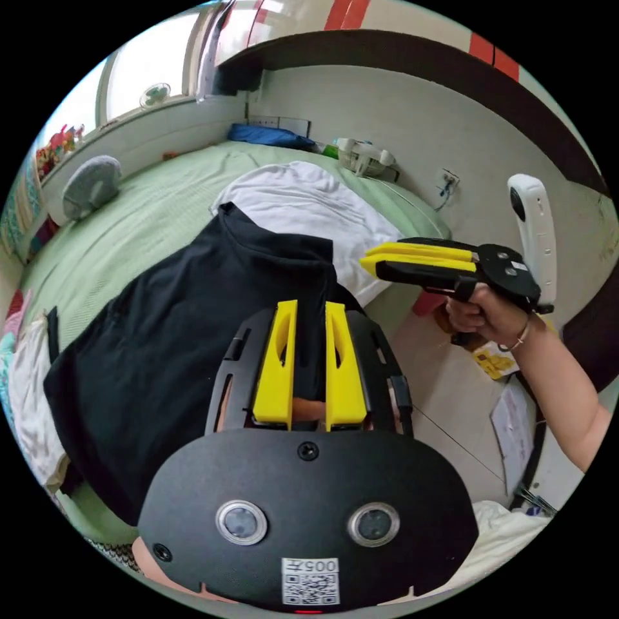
Compute the depth of the point at (387, 211) in camera coordinates. I need it in inches. No need to be exact. Answer in a sentence.
From the lens, the point at (387, 211) is about 24 inches away.
Compute the depth of the point at (399, 347) in camera coordinates. I need it in inches. No need to be exact. Answer in a sentence.
From the lens, the point at (399, 347) is about 43 inches away.
Compute the depth of the point at (263, 216) in camera coordinates. I need it in inches. No need to be exact. Answer in a sentence.
From the lens, the point at (263, 216) is about 14 inches away.
Compute the depth of the point at (378, 448) in camera coordinates. I need it in inches. No need to be exact. Answer in a sentence.
From the lens, the point at (378, 448) is about 2 inches away.
Compute the depth of the point at (181, 180) in camera coordinates. I need it in inches. No need to be exact. Answer in a sentence.
From the lens, the point at (181, 180) is about 24 inches away.
Compute the depth of the point at (272, 298) in camera coordinates. I need it in inches. No need to be exact. Answer in a sentence.
From the lens, the point at (272, 298) is about 12 inches away.
Could you estimate how far the point at (255, 305) is from the camera? I need it in inches. No need to be exact. Answer in a sentence.
The estimated depth of the point at (255, 305) from the camera is 13 inches.
